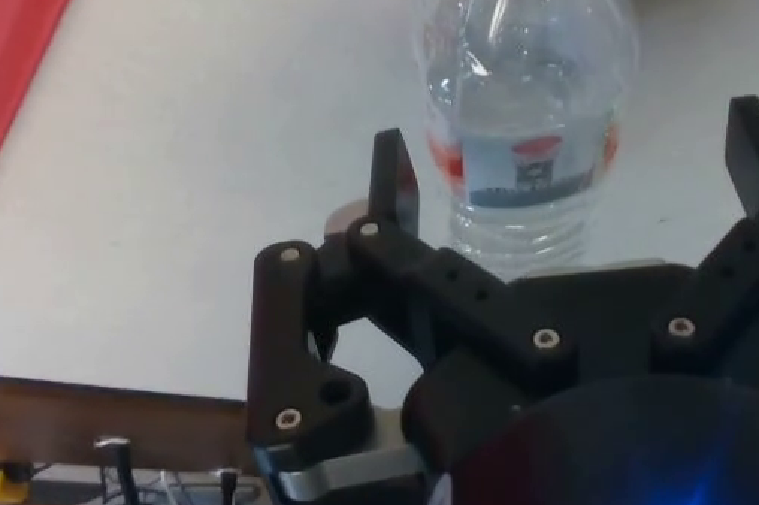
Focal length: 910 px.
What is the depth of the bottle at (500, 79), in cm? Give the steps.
Actual size ≈ 5.6 cm
Endpoints: (423, 79), (628, 79)
Size in pixels = 628 − 423 = 205 px
Distance = focal length × actual size / size in pixels = 910 × 5.6 / 205 = 24.9 cm
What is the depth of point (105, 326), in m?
0.585
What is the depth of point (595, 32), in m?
0.233
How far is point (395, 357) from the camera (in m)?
0.680
